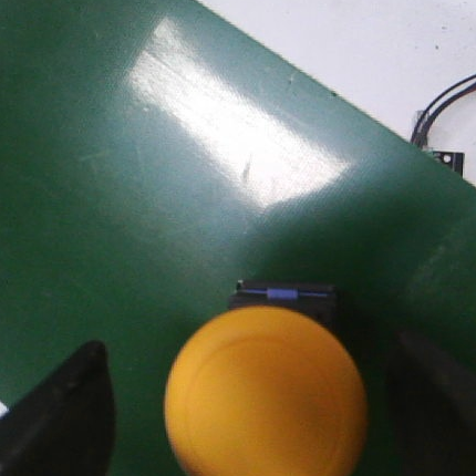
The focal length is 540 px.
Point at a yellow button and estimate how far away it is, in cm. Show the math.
Position in the image: (265, 409)
Endpoints: (165, 407), (365, 407)
Span in the image = 365 - 165 = 200 px
True span: about 3.9 cm
Depth = focal length * true span / span in the image = 540 * 3.9 / 200 = 10.5 cm
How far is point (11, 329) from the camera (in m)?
0.19
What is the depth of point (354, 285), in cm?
17.0
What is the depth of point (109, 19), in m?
0.18
